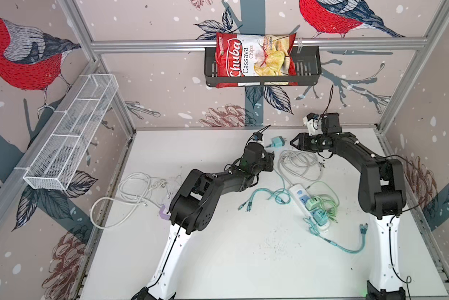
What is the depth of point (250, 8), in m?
0.904
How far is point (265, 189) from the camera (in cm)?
102.5
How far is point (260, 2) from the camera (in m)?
0.894
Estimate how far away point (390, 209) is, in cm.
63.9
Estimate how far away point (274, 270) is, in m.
0.838
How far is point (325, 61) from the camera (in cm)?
104.7
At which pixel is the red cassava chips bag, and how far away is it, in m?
(237, 55), 0.908 m
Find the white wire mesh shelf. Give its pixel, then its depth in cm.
(73, 129), 81.1 cm
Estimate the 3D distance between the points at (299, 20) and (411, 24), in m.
0.400
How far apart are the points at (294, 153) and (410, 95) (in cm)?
54.5
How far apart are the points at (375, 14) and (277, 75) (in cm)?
40.4
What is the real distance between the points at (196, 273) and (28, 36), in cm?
84.4
